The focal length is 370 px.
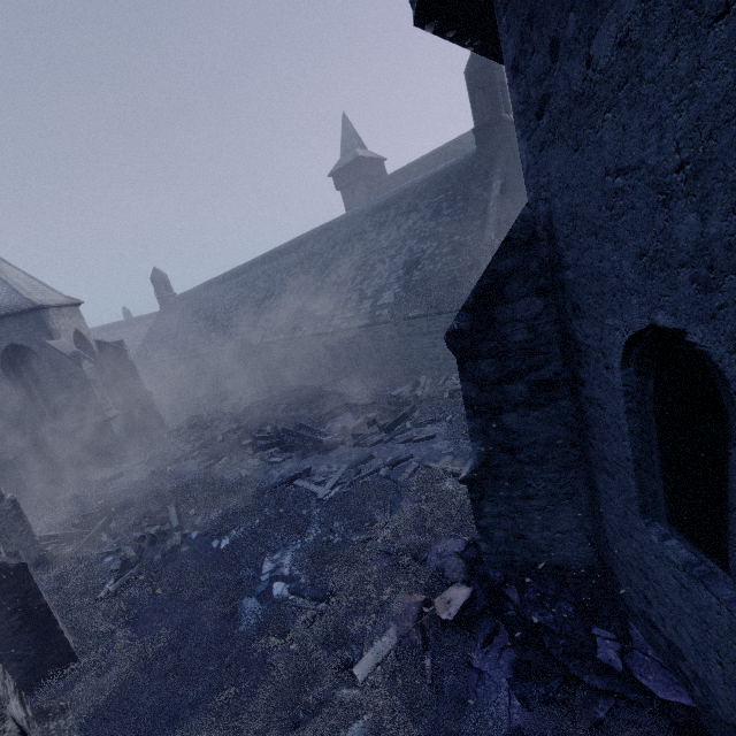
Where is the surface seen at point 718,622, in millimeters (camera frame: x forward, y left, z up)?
(2697, -2567, -1867)

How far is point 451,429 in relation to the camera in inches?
394

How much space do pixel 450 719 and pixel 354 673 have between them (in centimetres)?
136

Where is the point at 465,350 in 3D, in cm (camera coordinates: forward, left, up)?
(412, -109, 20)

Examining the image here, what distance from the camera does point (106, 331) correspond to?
52750 millimetres

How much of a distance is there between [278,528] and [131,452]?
12187 mm

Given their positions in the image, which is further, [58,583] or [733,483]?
[58,583]

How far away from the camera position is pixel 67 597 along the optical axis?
7.95 meters

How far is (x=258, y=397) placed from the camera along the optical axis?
21.5 meters

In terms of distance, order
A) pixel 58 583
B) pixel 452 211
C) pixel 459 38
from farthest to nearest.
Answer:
pixel 452 211
pixel 58 583
pixel 459 38

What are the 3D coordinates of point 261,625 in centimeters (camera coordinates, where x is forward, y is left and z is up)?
(588, 170, -411)

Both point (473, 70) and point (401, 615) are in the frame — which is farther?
point (473, 70)

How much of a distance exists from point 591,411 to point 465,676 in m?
3.46

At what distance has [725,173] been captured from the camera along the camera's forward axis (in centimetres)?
175

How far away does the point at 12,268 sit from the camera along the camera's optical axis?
1650 cm

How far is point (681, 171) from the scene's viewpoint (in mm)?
1981

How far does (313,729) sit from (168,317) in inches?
1737

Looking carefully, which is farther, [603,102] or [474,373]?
[474,373]

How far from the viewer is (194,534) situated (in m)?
9.38

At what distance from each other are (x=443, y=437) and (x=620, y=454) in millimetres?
7224

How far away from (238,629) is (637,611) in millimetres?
5599

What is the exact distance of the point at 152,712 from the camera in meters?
4.87

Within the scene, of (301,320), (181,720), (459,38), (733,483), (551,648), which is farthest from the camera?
(301,320)
